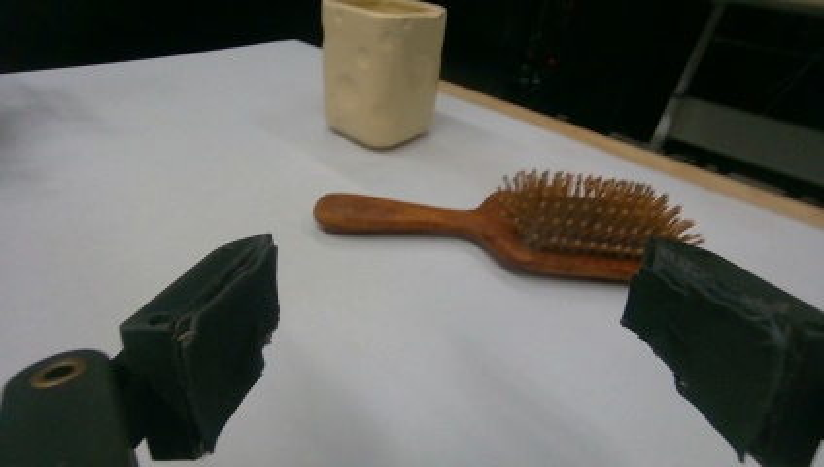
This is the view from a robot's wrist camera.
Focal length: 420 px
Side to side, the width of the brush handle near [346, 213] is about 2.0 centimeters.
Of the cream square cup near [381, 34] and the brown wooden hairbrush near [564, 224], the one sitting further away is the cream square cup.
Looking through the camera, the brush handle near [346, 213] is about 26.5 centimeters away.
